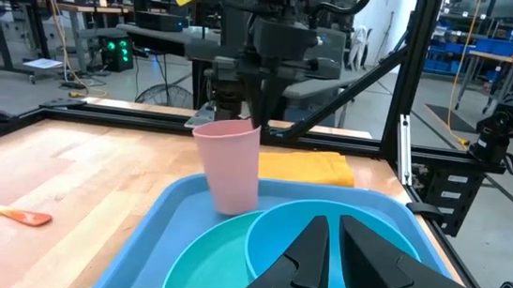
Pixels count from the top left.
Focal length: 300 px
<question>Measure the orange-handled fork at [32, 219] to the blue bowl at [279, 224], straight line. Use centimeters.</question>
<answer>30.0 cm</answer>
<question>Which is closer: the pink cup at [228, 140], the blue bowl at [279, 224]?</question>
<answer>the blue bowl</answer>
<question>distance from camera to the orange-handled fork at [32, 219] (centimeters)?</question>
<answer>35.3 cm</answer>
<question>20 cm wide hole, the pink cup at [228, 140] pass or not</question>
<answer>yes</answer>
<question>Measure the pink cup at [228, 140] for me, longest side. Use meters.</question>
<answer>0.124 m</answer>
